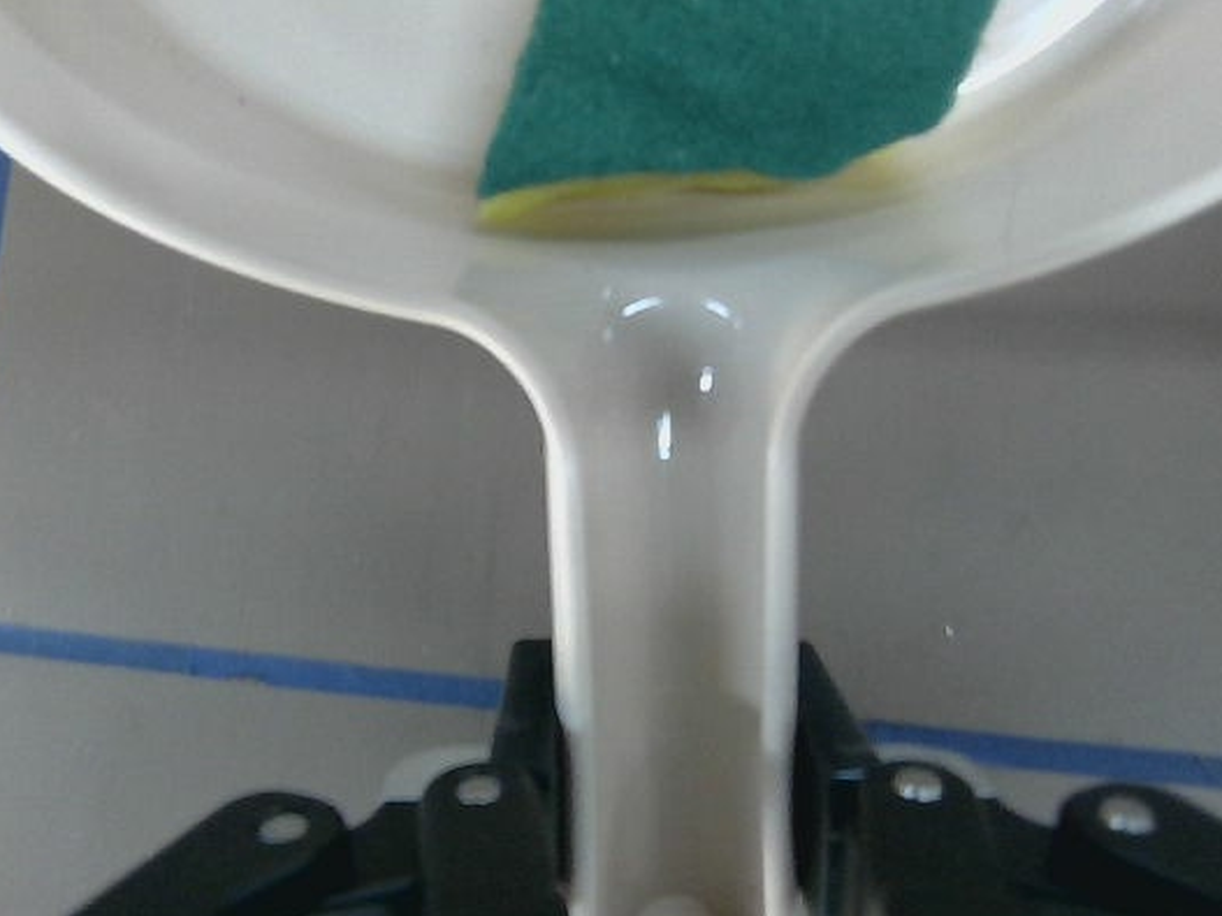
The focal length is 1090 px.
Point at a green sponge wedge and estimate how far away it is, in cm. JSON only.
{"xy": [706, 54], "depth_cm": 16.9}
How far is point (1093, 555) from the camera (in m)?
0.321
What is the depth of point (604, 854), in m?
0.139
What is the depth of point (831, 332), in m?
0.138
